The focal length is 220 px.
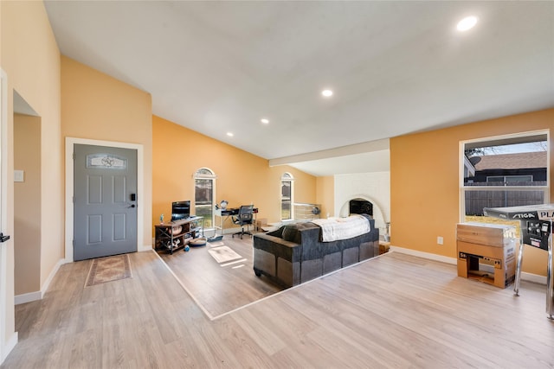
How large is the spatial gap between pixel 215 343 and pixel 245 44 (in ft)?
9.98

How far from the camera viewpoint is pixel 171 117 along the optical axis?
5574mm

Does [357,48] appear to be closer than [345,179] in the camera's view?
Yes

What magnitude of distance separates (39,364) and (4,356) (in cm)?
31

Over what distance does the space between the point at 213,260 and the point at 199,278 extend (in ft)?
2.82

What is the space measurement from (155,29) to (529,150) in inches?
209

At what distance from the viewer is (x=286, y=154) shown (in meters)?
6.91

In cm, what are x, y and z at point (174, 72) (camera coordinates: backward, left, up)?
(-351, 162, 177)

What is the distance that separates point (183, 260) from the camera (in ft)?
14.2

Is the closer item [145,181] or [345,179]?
[145,181]

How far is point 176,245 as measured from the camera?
497cm

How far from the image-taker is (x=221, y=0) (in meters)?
2.09

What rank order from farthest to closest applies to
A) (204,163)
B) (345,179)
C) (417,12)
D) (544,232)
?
(345,179) → (204,163) → (544,232) → (417,12)

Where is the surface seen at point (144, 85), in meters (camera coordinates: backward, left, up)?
(-4.12, 2.46, 1.83)

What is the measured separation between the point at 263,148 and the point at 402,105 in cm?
405

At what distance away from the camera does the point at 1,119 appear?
1644 millimetres

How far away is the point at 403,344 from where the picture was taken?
179 centimetres

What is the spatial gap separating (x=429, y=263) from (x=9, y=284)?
5.11 m

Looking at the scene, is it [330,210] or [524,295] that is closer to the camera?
[524,295]

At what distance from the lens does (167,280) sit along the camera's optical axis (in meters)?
2.98

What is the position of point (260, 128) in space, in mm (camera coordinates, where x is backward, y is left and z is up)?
(-5184, 373, 1311)

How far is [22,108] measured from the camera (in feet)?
7.63

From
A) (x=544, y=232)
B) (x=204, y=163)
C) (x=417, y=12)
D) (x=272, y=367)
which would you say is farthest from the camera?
(x=204, y=163)
